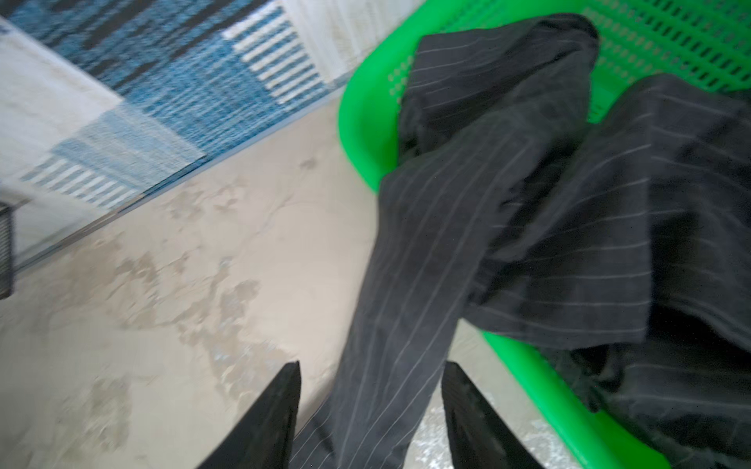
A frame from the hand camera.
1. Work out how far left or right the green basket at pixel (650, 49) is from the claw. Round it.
right 23 cm
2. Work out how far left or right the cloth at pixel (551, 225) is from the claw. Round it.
right 9 cm
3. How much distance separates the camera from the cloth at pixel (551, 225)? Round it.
13 cm
